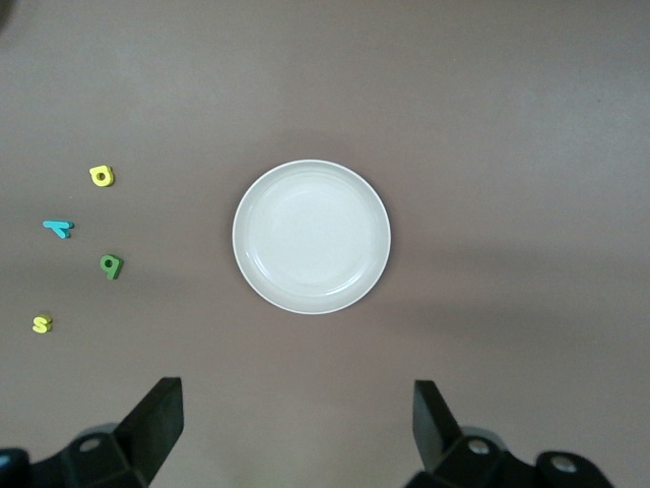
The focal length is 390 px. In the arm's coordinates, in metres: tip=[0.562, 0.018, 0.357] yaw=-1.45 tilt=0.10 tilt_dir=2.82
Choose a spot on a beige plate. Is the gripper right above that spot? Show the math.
Beige plate: pixel (312, 235)
Where the gripper would land: (328, 235)
Offset right in the image ≈ -0.020 m
Offset up in the image ≈ -0.001 m
Image right, in the arm's axes = (cos(yaw), sin(yaw)) = (cos(-1.45), sin(-1.45)) = (0.121, -0.993)
Image up, in the arm's axes = (-sin(yaw), cos(yaw)) = (0.993, 0.121)
Move = offset right × image right + offset up × image up = -0.020 × (0.121, -0.993) + (-0.001) × (0.993, 0.121) = (-0.003, 0.020) m
Target = tip + move = (0.562, 0.018) + (-0.003, 0.020) = (0.559, 0.038) m
Length of the move = √((-0.003)² + 0.020²) = 0.02022 m
Lined up (within 0.02 m)? 0.02022 ≥ 0.02, so no
